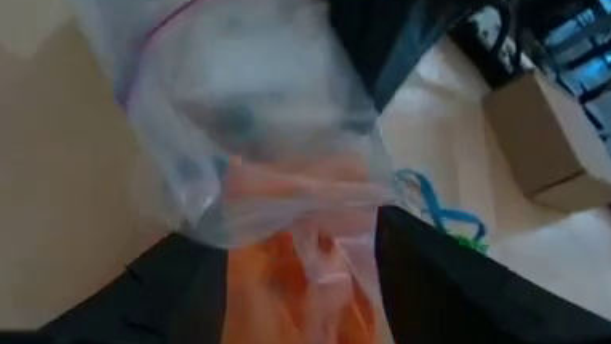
Point <429, 159> has a depth from the camera of 0.370 metres.
Judging by eye, point <410, 108> is 0.390 metres from the camera.
Point <24, 152> and point <413, 304> sit about 0.133 metres from each other.
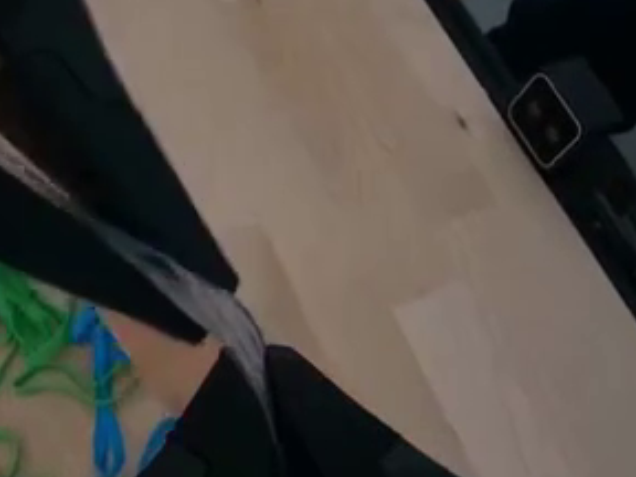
Point <427, 389> has a depth from the camera of 0.388 metres.
Judging by eye, point <630, 369> is 0.404 metres from the camera.
Point <531, 411> and point <98, 107> sit about 0.339 metres from each other.
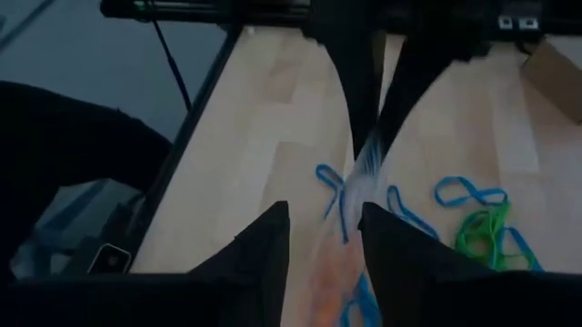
Point <68, 215> has a depth from the camera of 0.961 metres.
Judging by eye, point <65, 214> is 0.962 metres from the camera.
Point <68, 215> and point <410, 218> sit about 1.086 metres from each other.
